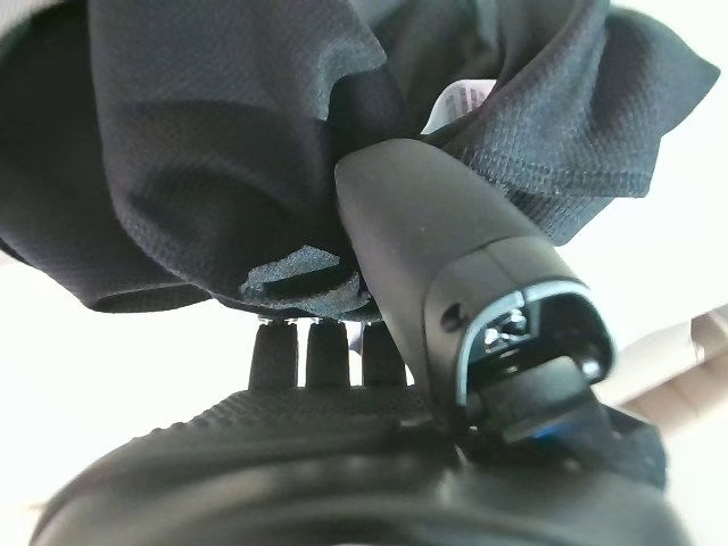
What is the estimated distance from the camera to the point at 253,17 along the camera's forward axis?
82 mm

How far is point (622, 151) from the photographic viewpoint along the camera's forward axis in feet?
0.324

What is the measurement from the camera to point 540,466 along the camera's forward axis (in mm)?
49

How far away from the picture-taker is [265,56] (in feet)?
0.274

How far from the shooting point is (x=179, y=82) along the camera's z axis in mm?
82

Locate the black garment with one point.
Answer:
[206,149]
